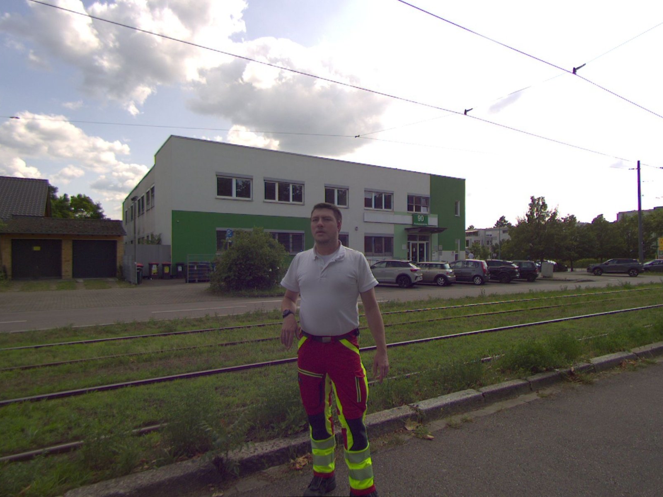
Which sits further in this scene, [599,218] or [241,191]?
[599,218]

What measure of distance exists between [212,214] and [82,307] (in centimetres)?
1654

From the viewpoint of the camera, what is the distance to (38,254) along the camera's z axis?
76.8 ft

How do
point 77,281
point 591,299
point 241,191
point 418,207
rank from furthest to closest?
point 418,207, point 241,191, point 77,281, point 591,299

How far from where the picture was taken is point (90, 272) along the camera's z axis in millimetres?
24874

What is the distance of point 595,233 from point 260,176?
45.4 meters

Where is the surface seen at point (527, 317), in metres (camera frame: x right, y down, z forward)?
(4.53, 1.54, 9.48)

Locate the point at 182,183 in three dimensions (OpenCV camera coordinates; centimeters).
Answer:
(-1008, -423, 2752)

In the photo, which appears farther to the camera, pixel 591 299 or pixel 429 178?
pixel 429 178

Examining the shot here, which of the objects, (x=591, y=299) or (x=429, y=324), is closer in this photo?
(x=429, y=324)

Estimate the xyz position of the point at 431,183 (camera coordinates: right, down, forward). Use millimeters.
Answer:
(9919, -6153, 40570)

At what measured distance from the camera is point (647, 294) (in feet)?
49.3

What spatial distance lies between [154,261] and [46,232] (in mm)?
6010

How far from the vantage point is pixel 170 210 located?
27.1 meters

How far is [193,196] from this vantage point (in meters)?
27.9

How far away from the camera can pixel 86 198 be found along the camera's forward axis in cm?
4207

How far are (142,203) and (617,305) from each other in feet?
120

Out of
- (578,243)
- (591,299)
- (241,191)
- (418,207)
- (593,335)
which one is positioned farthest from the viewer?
(578,243)

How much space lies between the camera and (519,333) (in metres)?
7.60

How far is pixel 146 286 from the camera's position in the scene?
19868 mm

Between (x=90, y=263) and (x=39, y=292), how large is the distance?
8347 mm

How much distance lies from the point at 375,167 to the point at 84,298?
26.8m

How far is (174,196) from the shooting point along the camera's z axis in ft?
89.2
